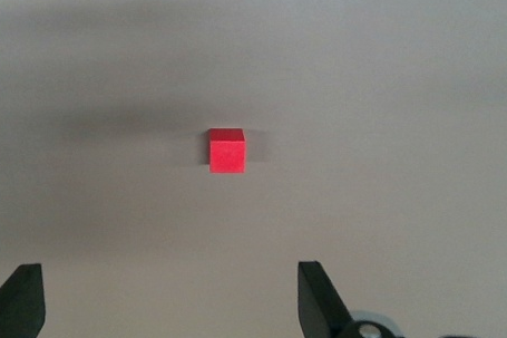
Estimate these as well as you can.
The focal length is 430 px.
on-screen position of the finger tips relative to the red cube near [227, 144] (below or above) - below
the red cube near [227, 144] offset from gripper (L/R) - right 4.1 centimeters
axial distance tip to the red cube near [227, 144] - 26.6 centimeters
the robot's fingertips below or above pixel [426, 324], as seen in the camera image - above
